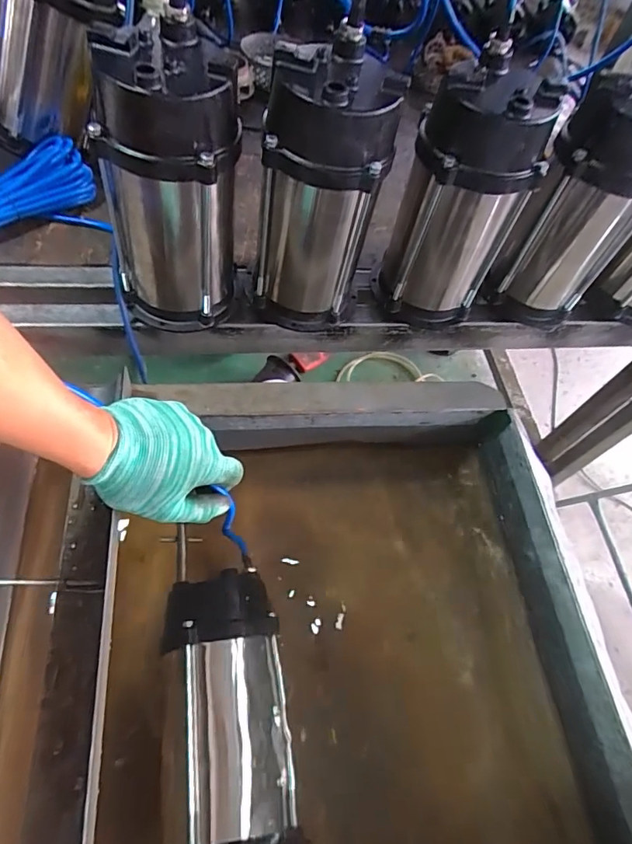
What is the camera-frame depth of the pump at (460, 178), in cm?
52.2
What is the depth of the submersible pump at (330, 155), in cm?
50.6
